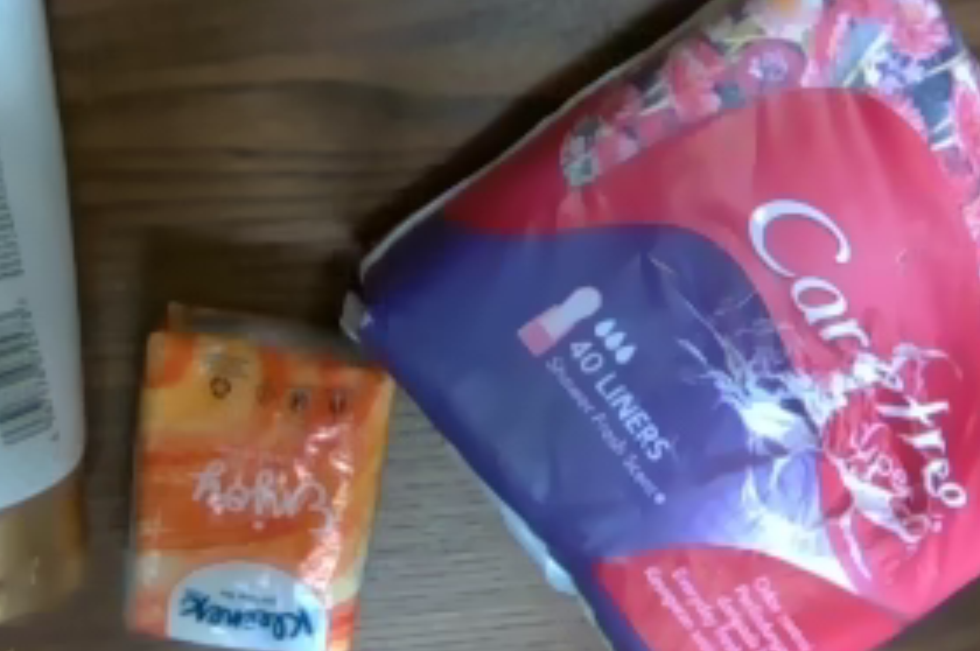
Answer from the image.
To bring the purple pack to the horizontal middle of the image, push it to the left.
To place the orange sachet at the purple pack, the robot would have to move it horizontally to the right in the image.
